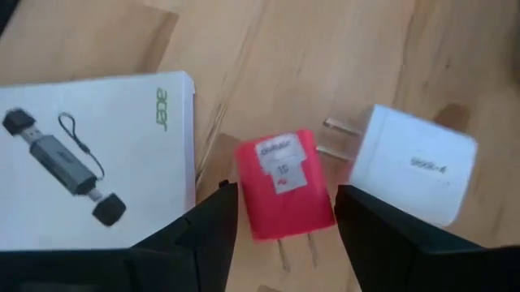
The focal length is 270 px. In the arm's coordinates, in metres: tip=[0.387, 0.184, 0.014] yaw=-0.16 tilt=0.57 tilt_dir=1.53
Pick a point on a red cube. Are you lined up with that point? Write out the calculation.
Red cube: pixel (283, 186)
Where the gripper would land: (290, 192)
Gap right in the picture ≈ -0.002 m
Gap up in the picture ≈ 0.003 m
Picture right, in the arm's axes = (cos(yaw), sin(yaw)) = (cos(-0.16), sin(-0.16)) = (0.987, -0.159)
Picture up, in the arm's axes = (-sin(yaw), cos(yaw)) = (0.159, 0.987)
Move = gap right × picture right + gap up × picture up = -0.002 × (0.987, -0.159) + 0.003 × (0.159, 0.987) = (-0.001, 0.003) m
Target = tip + move = (0.387, 0.184) + (-0.001, 0.003) = (0.386, 0.187) m
Distance to move = √((-0.001)² + 0.003²) = 0.003 m
Lined up (within 0.02 m)? 0.003 < 0.02, so yes
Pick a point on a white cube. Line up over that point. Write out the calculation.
White cube: pixel (414, 175)
Where the gripper would land: (290, 192)
Gap right in the picture ≈ 0.050 m
Gap up in the picture ≈ 0.007 m
Picture right, in the arm's axes = (cos(yaw), sin(yaw)) = (cos(-0.16), sin(-0.16)) = (0.987, -0.159)
Picture up, in the arm's axes = (-sin(yaw), cos(yaw)) = (0.159, 0.987)
Move = gap right × picture right + gap up × picture up = 0.050 × (0.987, -0.159) + 0.007 × (0.159, 0.987) = (0.050, -0.001) m
Target = tip + move = (0.387, 0.184) + (0.050, -0.001) = (0.437, 0.183) m
Distance to move = √(0.050² + (-0.001)²) = 0.050 m
Lined up to begin with (within 0.02 m)? 0.050 ≥ 0.02, so no
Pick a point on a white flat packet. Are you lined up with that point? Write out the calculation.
White flat packet: pixel (89, 169)
Where the gripper would land: (290, 192)
Gap right in the picture ≈ -0.090 m
Gap up in the picture ≈ 0.010 m
Picture right, in the arm's axes = (cos(yaw), sin(yaw)) = (cos(-0.16), sin(-0.16)) = (0.987, -0.159)
Picture up, in the arm's axes = (-sin(yaw), cos(yaw)) = (0.159, 0.987)
Move = gap right × picture right + gap up × picture up = -0.090 × (0.987, -0.159) + 0.010 × (0.159, 0.987) = (-0.087, 0.024) m
Target = tip + move = (0.387, 0.184) + (-0.087, 0.024) = (0.300, 0.208) m
Distance to move = √((-0.087)² + 0.024²) = 0.090 m
Lined up (within 0.02 m)? 0.090 ≥ 0.02, so no
